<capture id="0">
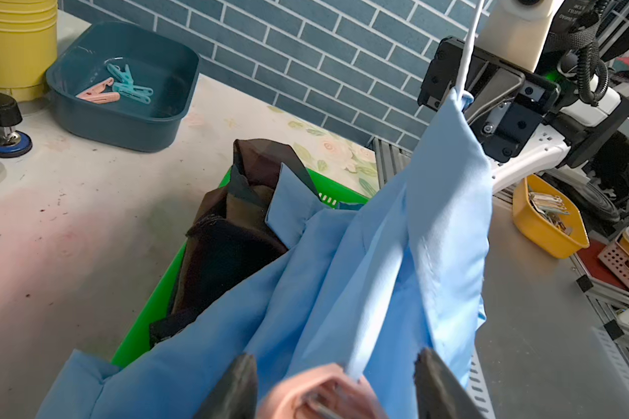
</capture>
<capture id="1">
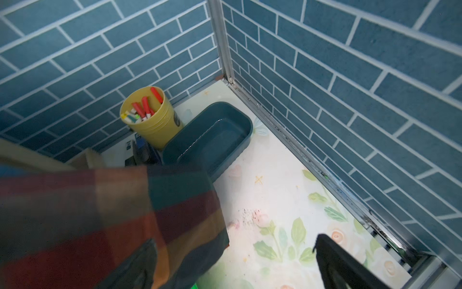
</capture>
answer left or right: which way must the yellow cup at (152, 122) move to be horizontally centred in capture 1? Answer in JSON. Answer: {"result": "right"}
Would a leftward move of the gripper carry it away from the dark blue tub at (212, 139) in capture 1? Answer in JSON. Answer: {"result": false}
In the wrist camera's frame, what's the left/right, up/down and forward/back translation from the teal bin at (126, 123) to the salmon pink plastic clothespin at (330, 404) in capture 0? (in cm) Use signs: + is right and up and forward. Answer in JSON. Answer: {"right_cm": 26.6, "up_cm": -10.8, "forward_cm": -34.2}
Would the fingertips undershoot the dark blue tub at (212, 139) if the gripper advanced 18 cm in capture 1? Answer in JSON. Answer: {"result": true}
